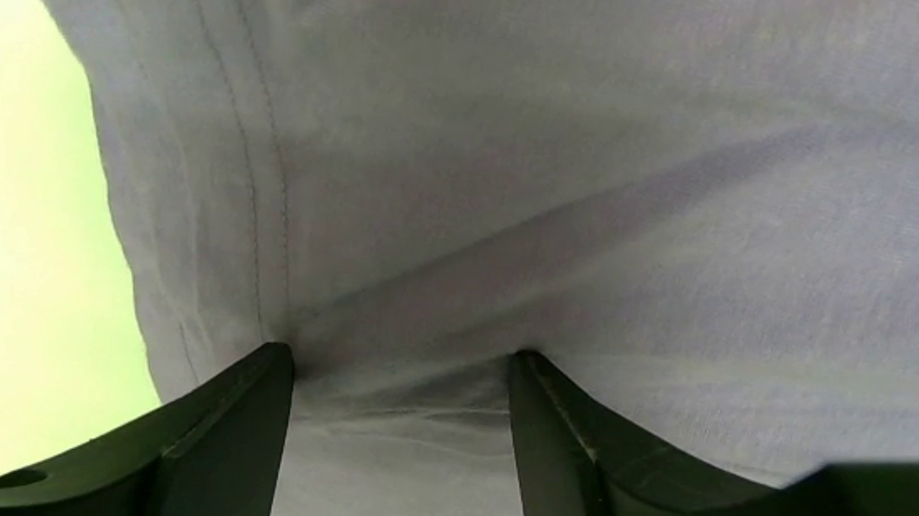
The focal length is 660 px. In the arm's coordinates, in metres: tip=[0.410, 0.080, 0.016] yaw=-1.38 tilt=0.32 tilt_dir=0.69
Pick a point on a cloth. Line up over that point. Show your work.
Cloth: pixel (569, 129)
Spot straight below the gripper: (396, 360)
Offset right in the picture ≈ 0.031 m
Offset up in the picture ≈ 0.056 m
Picture right, in the arm's axes = (cos(yaw), sin(yaw)) = (cos(-1.38), sin(-1.38)) = (0.190, -0.982)
Picture up, in the arm's axes = (-sin(yaw), cos(yaw)) = (0.982, 0.190)
Move = offset right × picture right + offset up × picture up = 0.031 × (0.190, -0.982) + 0.056 × (0.982, 0.190) = (0.061, -0.020) m
Goal = tip + move = (0.410, 0.080) + (0.061, -0.020) = (0.471, 0.060) m
Distance to move = √(0.061² + (-0.020)²) = 0.064 m
Lined up before moving (within 0.02 m)? 0.064 ≥ 0.02, so no
